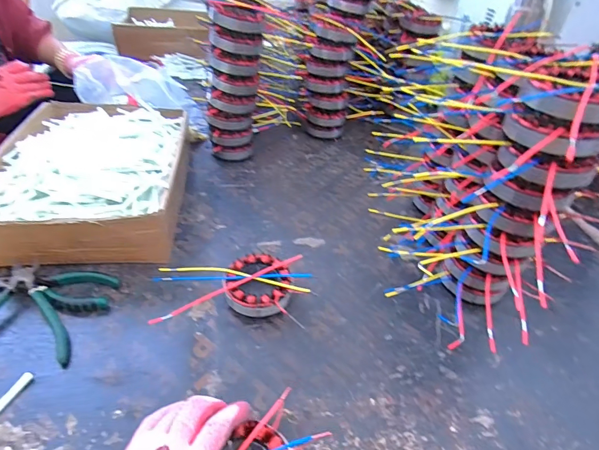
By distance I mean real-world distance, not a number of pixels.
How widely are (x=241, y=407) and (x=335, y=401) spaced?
12.2 centimetres

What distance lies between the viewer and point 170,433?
0.923 feet

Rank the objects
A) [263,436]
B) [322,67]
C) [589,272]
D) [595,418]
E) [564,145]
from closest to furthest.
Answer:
1. [263,436]
2. [564,145]
3. [595,418]
4. [589,272]
5. [322,67]

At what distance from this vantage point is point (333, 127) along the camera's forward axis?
2.681 feet

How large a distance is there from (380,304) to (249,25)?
1.560 ft

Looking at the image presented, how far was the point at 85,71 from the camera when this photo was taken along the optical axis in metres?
0.645

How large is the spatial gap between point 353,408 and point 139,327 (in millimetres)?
260

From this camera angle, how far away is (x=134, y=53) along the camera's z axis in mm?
1043

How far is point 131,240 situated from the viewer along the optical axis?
47.3 centimetres

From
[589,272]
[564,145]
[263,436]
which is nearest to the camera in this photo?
[263,436]

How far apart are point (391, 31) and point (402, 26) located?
1.38 inches

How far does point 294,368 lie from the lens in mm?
420

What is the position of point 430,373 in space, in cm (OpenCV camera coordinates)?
(15.0, 17.0, 42.8)

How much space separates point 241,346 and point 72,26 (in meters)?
1.301

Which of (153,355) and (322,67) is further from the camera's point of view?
(322,67)

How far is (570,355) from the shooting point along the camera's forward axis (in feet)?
1.505

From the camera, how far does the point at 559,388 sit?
16.61 inches

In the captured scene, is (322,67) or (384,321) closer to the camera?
(384,321)

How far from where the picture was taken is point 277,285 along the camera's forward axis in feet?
1.535

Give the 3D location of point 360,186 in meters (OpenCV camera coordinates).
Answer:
(0.115, -0.073, 0.707)

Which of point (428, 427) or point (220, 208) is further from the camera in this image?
point (220, 208)

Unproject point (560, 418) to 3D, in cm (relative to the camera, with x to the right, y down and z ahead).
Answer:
(27.6, 20.4, 39.6)

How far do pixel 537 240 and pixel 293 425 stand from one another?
30.3cm
